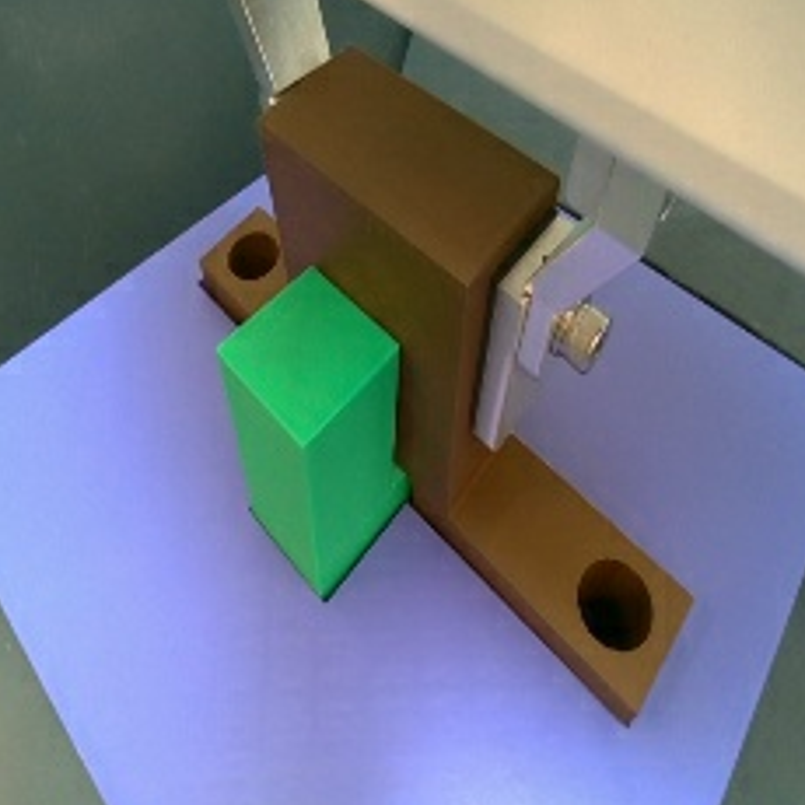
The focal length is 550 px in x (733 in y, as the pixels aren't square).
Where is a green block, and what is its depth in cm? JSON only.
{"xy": [313, 379], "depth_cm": 12.1}
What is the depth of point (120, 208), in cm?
27.5
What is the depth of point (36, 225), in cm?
25.0
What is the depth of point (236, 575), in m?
0.16
